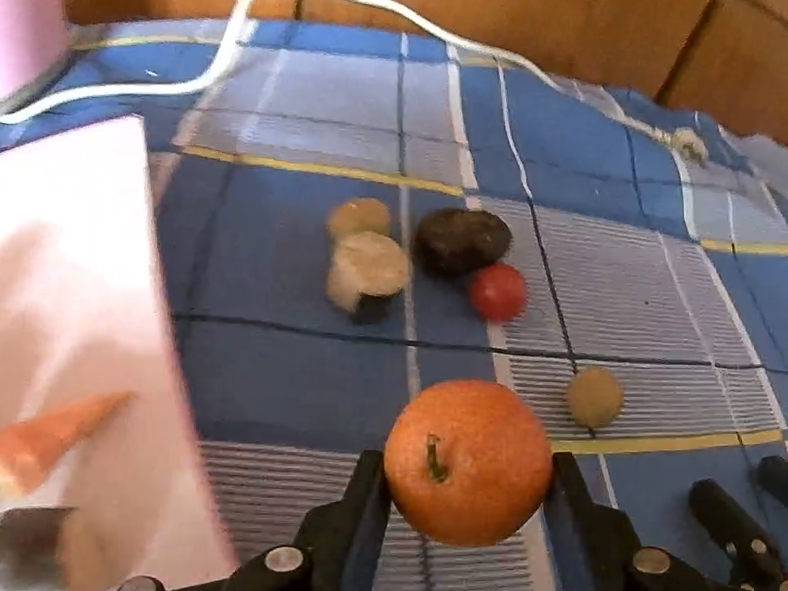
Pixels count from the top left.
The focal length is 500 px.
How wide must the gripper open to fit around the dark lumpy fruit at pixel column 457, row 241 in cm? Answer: 4.5
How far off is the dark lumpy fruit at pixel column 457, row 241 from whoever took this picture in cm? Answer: 22.3
